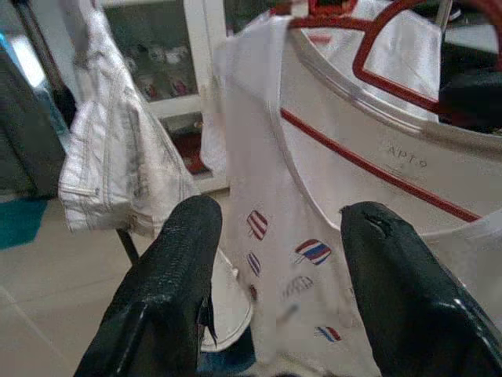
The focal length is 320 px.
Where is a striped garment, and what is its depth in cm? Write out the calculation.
Pixel: (314, 250)
Opposite edges: (302, 243), (326, 258)
Apparent span = √((326 - 302)² + (258 - 243)²) = 28 px
True span ≈ 2.7 cm
Depth = focal length · true span / apparent span = 320 · 2.7 / 28 = 30.9 cm
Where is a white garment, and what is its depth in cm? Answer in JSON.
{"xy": [124, 178], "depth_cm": 43.2}
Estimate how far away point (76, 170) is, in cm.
45.9
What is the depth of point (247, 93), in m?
0.294
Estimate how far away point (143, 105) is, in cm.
40.3
